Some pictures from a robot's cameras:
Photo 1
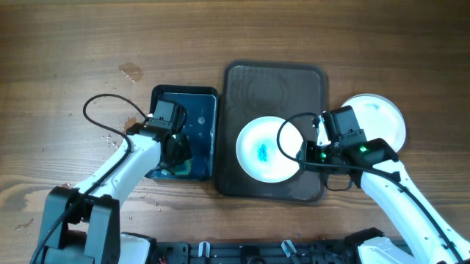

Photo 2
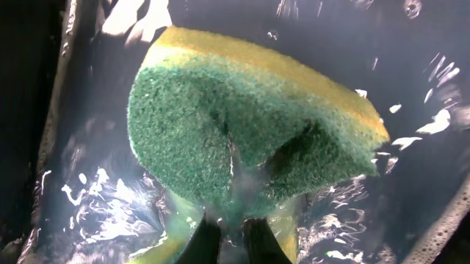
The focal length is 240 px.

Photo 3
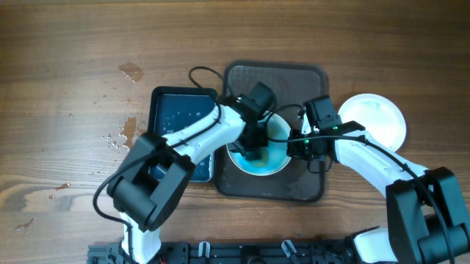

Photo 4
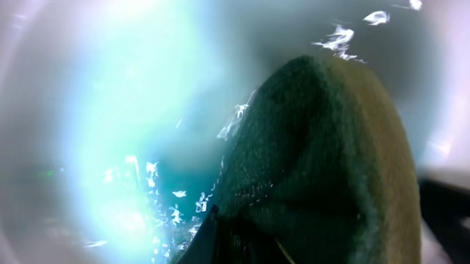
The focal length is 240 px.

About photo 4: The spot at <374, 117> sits 10 centimeters from the camera.
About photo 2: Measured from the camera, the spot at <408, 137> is 9 centimeters away.
